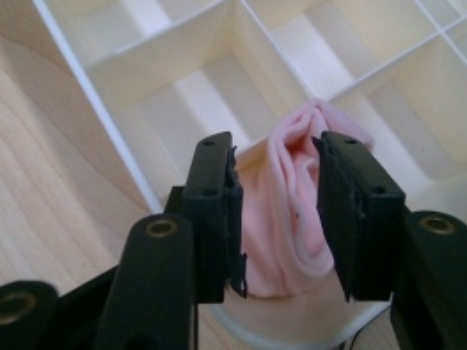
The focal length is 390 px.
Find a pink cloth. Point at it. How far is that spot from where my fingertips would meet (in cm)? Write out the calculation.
Where the fingertips would meet: pixel (275, 159), depth: about 11.2 cm
Pink cloth: pixel (290, 262), depth: about 13.4 cm
Forward = object depth - fingertip depth = 13.4 - 11.2 = 2.2 cm
Right of the fingertips: about 0.7 cm
Down from the fingertips: about 3.7 cm
Total distance = sqrt(forward^2 + right^2 + down^2) = sqrt(2.2^2 + 0.7^2 + 3.7^2) = 4.4 cm
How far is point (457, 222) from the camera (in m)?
0.07
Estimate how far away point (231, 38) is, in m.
0.19
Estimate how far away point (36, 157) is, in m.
0.18
